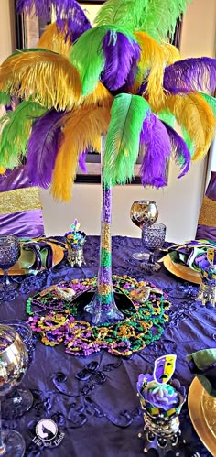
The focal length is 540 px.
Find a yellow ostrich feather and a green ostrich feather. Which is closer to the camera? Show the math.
Yellow ostrich feather: pixel (77, 146), depth ≈ 142.5 cm
Green ostrich feather: pixel (124, 137), depth ≈ 127.0 cm
Comparison: 127.0 < 142.5
Closer to the camera: green ostrich feather
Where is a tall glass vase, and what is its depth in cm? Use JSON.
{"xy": [103, 281], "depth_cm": 157.7}
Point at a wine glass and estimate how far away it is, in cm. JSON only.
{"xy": [143, 217], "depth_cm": 200.1}
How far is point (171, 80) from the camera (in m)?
1.44
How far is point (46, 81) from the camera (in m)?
1.29
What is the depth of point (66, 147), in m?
1.44
